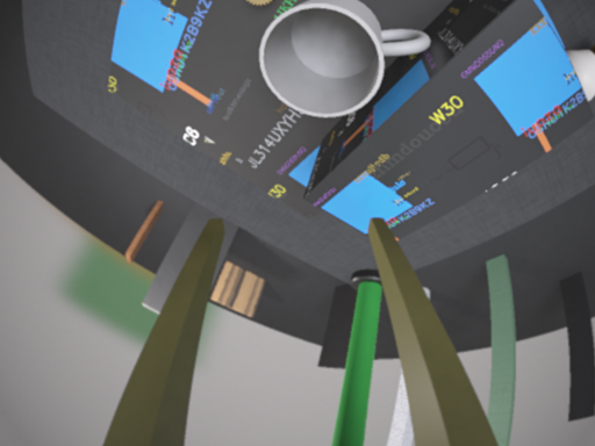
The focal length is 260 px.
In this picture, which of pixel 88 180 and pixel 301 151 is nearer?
pixel 301 151

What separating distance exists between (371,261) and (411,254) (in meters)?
0.08

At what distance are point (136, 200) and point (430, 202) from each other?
90.30 inches

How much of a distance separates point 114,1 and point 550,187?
613 millimetres

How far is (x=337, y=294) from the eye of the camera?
2.15 metres

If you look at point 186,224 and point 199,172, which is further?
point 186,224

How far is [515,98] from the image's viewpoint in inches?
4.40

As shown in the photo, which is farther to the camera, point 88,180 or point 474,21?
point 88,180

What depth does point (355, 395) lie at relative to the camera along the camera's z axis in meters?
0.36

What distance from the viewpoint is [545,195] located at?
9.97 inches

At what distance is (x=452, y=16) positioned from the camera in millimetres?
126

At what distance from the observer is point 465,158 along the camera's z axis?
16.1cm

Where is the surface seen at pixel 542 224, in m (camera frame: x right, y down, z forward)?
(1.354, 0.037, 1.024)

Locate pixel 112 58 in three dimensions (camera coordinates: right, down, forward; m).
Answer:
(-0.261, -0.223, 0.253)

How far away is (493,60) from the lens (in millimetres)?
101

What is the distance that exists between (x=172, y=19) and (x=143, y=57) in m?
0.08

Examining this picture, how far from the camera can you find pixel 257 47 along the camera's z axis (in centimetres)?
22.2
